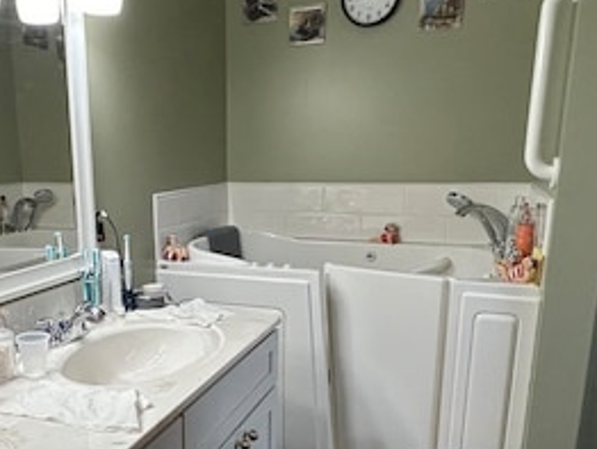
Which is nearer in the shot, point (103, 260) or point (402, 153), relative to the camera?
point (103, 260)

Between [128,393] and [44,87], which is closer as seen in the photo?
[128,393]

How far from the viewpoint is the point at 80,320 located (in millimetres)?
1488

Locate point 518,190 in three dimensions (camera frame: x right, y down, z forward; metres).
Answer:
(0.85, -0.11, 2.64)

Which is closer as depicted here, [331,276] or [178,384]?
[178,384]

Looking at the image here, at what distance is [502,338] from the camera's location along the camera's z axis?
183cm

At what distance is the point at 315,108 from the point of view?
2804mm

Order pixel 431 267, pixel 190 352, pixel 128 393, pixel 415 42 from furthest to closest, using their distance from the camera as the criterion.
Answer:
pixel 415 42 → pixel 431 267 → pixel 190 352 → pixel 128 393

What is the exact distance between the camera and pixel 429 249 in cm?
265

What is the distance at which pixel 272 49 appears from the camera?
2818mm

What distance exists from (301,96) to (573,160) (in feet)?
4.55

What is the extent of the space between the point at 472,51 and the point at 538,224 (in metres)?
0.85

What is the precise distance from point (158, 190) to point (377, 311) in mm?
918

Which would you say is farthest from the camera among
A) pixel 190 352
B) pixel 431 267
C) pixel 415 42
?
pixel 415 42

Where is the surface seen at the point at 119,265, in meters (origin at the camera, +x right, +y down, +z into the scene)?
(-0.57, 0.13, 1.73)

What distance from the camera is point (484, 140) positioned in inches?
105

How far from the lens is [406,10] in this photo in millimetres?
2702

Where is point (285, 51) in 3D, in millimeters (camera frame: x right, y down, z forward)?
(-98, -770, 2809)

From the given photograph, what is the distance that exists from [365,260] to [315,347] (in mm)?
790

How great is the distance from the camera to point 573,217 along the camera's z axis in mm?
1701

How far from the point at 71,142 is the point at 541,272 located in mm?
1404

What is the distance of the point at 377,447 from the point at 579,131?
1.13 metres

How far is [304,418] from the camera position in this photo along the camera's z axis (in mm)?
1973
